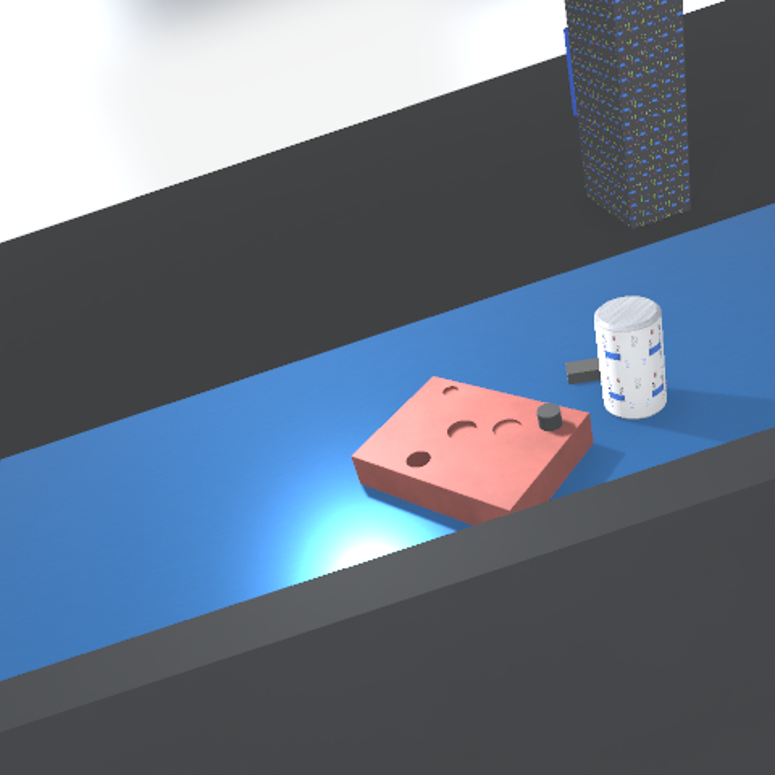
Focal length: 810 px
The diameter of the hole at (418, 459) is 2.7 centimetres.
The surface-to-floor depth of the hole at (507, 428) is 0.4 centimetres.
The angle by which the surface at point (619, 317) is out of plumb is 89°.
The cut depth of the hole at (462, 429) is 0.7 centimetres.
